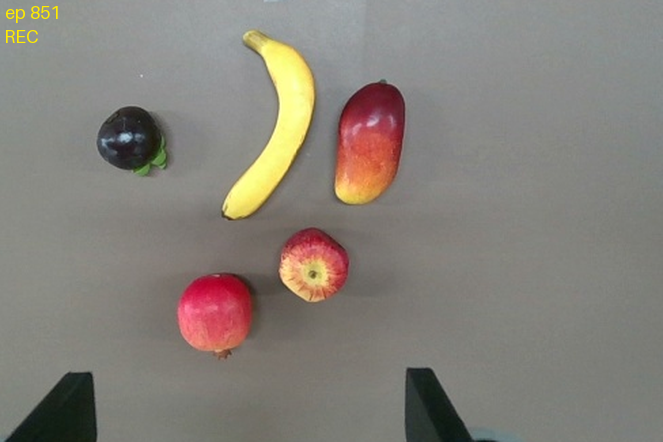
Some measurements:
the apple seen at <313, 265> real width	6.9 centimetres
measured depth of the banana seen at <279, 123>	51.8 centimetres
